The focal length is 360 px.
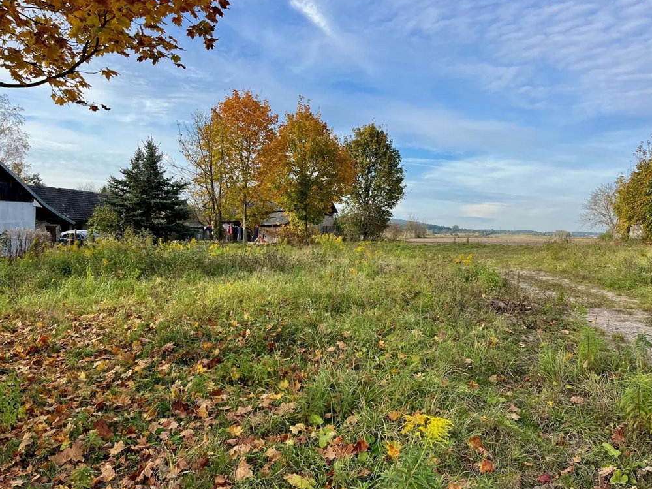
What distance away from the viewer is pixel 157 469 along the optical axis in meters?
2.52

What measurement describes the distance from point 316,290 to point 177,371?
2427 millimetres

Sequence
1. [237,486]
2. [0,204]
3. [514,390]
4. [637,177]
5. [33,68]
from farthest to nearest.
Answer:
[0,204] → [637,177] → [33,68] → [514,390] → [237,486]

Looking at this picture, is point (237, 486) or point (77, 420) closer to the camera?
point (237, 486)

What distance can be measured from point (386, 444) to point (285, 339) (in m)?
1.97

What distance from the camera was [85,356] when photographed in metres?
4.01

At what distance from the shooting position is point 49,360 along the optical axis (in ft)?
12.7

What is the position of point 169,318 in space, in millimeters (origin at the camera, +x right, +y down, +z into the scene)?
(-2007, 952, 4574)

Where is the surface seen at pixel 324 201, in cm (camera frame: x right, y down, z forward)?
(-9, -267, 2219)

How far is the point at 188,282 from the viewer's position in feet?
22.2

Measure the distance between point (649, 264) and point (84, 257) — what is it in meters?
13.4

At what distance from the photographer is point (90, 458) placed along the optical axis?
2.65 meters

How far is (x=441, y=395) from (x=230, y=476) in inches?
70.2

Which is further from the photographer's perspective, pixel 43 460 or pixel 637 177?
pixel 637 177

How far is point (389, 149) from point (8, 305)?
28983mm

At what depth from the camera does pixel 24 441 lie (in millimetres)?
2771

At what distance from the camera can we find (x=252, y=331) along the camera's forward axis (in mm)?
4228

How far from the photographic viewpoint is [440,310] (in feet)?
16.4

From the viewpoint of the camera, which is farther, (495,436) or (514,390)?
(514,390)

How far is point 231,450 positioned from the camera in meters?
2.55

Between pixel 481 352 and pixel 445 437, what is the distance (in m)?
1.52

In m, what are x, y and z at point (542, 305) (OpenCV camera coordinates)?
(3.45, 0.97, 5.76)

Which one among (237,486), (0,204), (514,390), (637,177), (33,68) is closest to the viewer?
(237,486)
